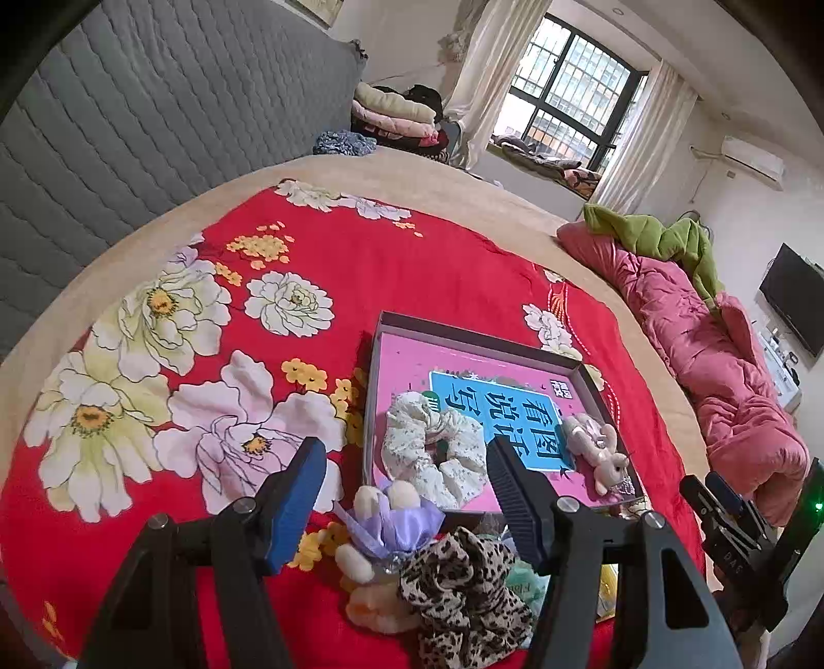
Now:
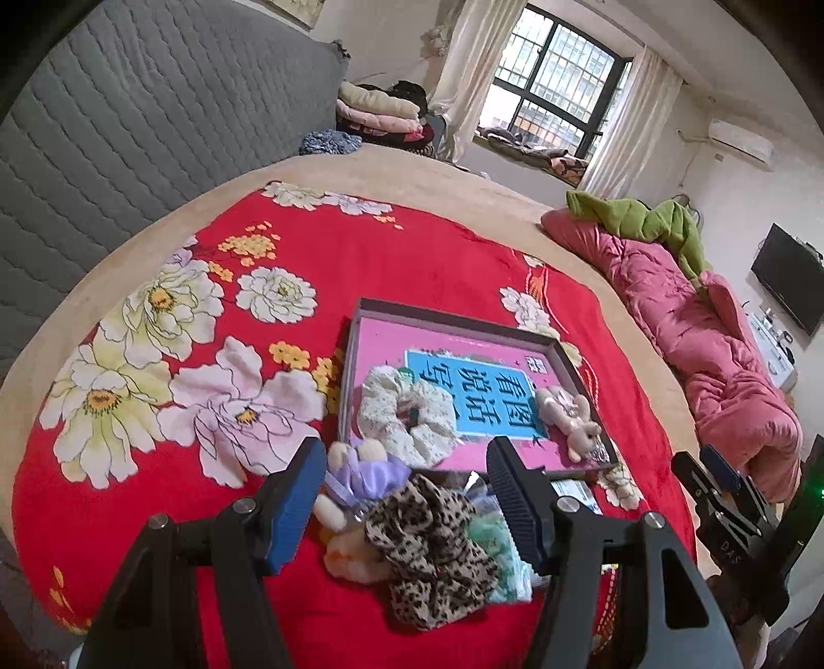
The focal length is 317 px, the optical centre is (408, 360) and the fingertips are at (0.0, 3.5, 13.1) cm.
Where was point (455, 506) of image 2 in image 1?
[497, 559]
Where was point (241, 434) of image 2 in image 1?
[250, 468]
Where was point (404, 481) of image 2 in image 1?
[438, 529]
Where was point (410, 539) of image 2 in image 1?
[449, 595]
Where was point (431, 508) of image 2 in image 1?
[472, 563]
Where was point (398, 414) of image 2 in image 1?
[426, 446]
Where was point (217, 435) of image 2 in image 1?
[222, 468]
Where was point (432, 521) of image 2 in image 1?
[473, 576]
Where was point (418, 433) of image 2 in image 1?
[448, 468]
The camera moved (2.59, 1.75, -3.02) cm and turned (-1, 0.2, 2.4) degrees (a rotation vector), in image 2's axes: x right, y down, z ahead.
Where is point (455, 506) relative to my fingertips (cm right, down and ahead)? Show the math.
In image 1: (497, 559)
Lens distortion: too large to triangulate
Estimated depth ≈ 18.4 cm
Right of the camera ≈ 2.9 cm
Down from the camera ≈ 9.2 cm
From the fingertips = (right, down, depth) - fingertips = (2.9, 9.2, 18.4) - (0.0, 3.5, 13.1) = (2.9, 5.7, 5.3) cm
Between the fingers? no
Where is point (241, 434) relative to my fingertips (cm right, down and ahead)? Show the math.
In image 1: (250, 468)
Lens distortion: too large to triangulate
Estimated depth ≈ 22.1 cm
Right of the camera ≈ -13.2 cm
Down from the camera ≈ 5.9 cm
From the fingertips = (right, down, depth) - fingertips = (-13.2, 5.9, 22.1) - (0.0, 3.5, 13.1) = (-13.2, 2.4, 9.0) cm
Between the fingers? no
